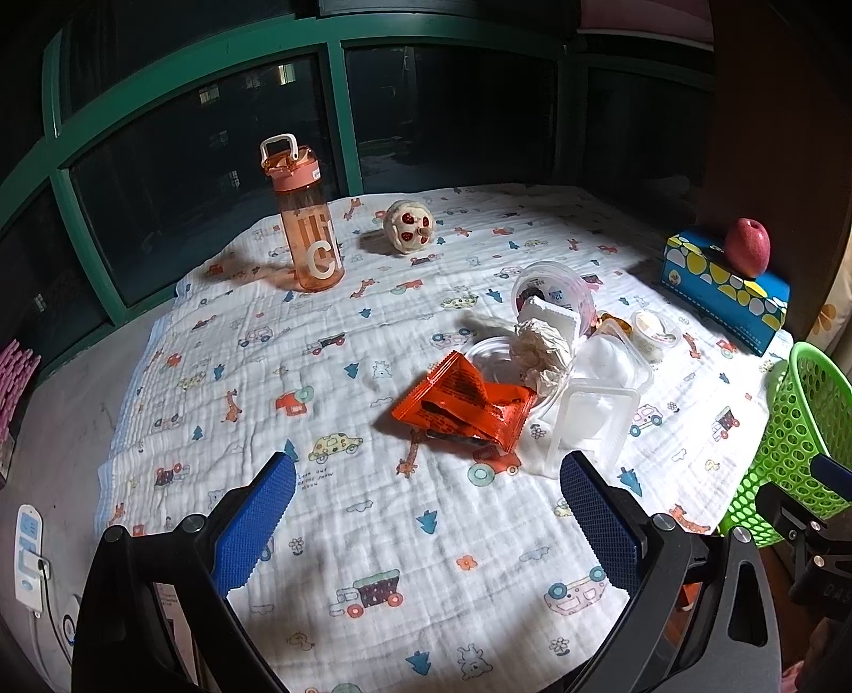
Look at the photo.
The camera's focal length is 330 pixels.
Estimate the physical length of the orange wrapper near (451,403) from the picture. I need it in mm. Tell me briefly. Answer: Roughly 97 millimetres.
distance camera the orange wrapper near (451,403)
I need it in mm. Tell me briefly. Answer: The orange wrapper near (451,403) sits about 264 millimetres away.
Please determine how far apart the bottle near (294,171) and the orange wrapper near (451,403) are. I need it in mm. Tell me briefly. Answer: Looks like 336 millimetres.
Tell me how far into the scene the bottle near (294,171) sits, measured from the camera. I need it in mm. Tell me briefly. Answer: Somewhere near 336 millimetres.
